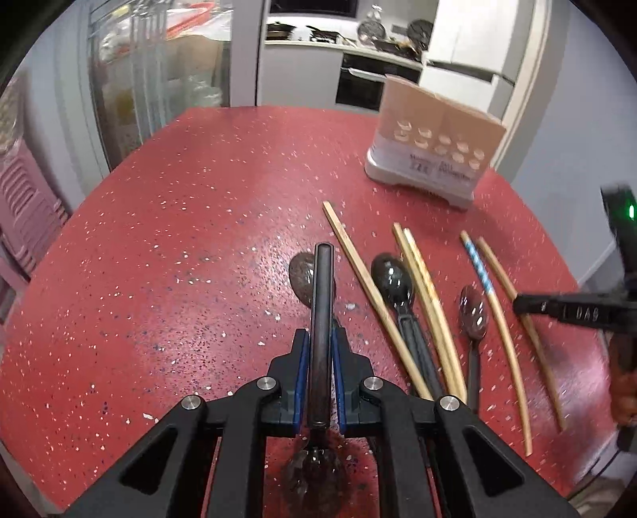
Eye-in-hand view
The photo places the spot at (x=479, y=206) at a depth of 0.297 meters.
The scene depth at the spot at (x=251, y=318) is 0.153 meters.
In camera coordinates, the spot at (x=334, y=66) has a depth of 1.327 meters.
